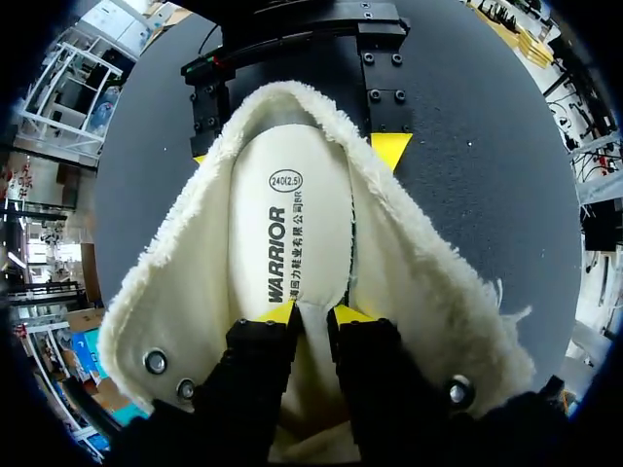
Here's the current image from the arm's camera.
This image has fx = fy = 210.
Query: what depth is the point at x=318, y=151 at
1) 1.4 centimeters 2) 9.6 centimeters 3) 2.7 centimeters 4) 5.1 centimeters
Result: 2
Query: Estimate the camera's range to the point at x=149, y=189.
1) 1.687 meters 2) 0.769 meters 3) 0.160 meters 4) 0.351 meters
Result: 3
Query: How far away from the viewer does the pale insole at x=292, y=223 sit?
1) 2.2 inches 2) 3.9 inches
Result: 2
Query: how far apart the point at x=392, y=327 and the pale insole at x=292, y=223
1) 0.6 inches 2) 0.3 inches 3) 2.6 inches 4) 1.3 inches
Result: 3
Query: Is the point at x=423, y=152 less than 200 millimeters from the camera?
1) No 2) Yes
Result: 2
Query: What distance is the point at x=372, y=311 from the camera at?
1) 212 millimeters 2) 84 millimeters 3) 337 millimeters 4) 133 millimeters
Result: 2
